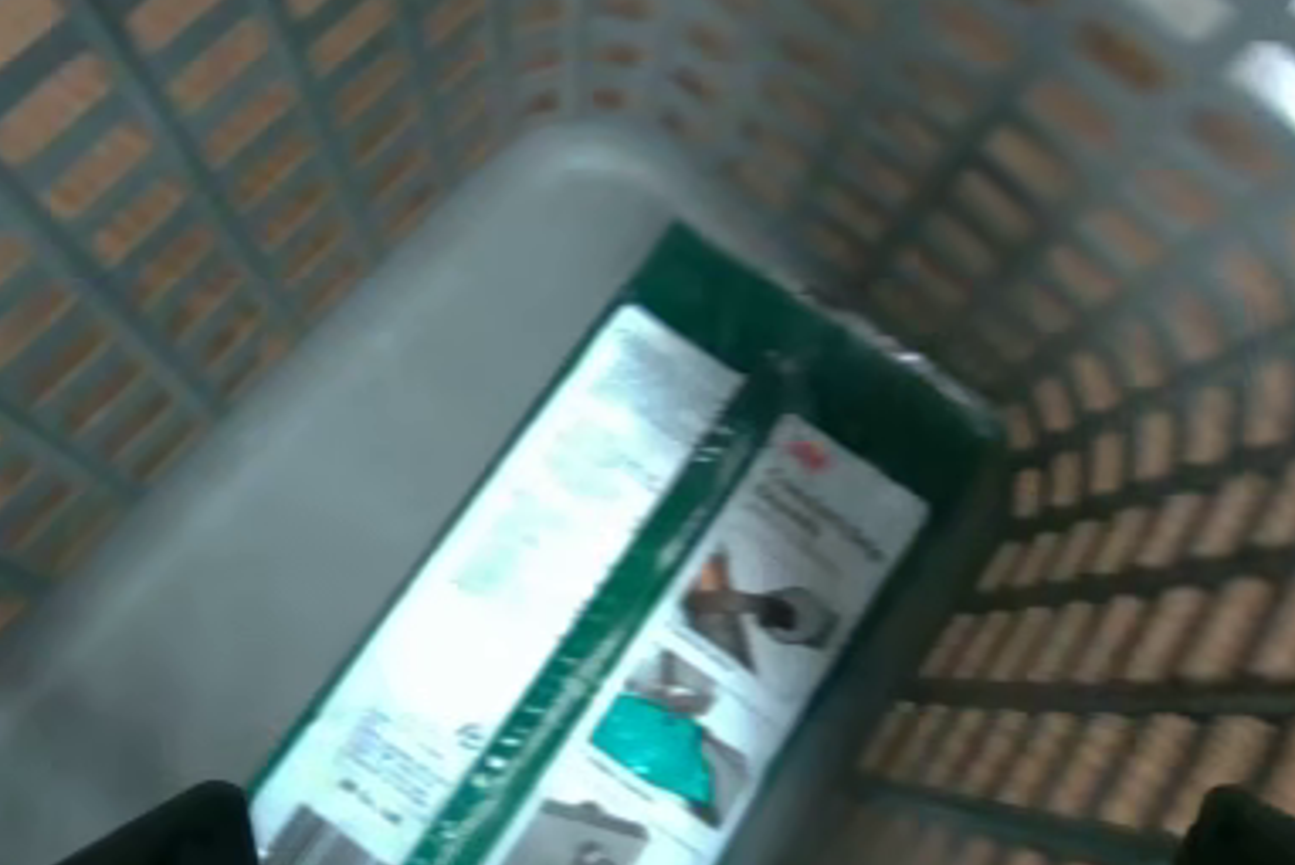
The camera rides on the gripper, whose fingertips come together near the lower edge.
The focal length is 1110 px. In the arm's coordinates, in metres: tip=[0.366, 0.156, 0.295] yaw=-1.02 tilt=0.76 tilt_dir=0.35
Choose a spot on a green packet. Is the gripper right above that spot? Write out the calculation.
Green packet: pixel (516, 775)
Spot straight below the gripper: (550, 797)
Gap right in the image ~ -0.011 m
Gap up in the image ~ 0.007 m
Image right, in the arm's axes = (cos(yaw), sin(yaw)) = (cos(-1.02), sin(-1.02)) = (0.523, -0.852)
Image up, in the arm's axes = (-sin(yaw), cos(yaw)) = (0.852, 0.523)
Move = gap right * image right + gap up * image up = -0.011 * (0.523, -0.852) + 0.007 * (0.852, 0.523) = (0.000, 0.013) m
Goal = tip + move = (0.366, 0.156) + (0.000, 0.013) = (0.366, 0.169) m
Length of the move = sqrt(0.000**2 + 0.013**2) = 0.013 m
Lined up (within 0.02 m)? 0.013 < 0.02, so yes
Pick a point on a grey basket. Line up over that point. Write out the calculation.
Grey basket: pixel (164, 147)
Spot straight below the gripper: (550, 797)
Gap right in the image ~ -0.098 m
Gap up in the image ~ 0.139 m
Image right, in the arm's axes = (cos(yaw), sin(yaw)) = (cos(-1.02), sin(-1.02)) = (0.523, -0.852)
Image up, in the arm's axes = (-sin(yaw), cos(yaw)) = (0.852, 0.523)
Move = gap right * image right + gap up * image up = -0.098 * (0.523, -0.852) + 0.139 * (0.852, 0.523) = (0.067, 0.156) m
Goal = tip + move = (0.366, 0.156) + (0.067, 0.156) = (0.433, 0.312) m
Length of the move = sqrt(0.067**2 + 0.156**2) = 0.170 m
Already lined up (within 0.02 m)? 0.170 >= 0.02, so no
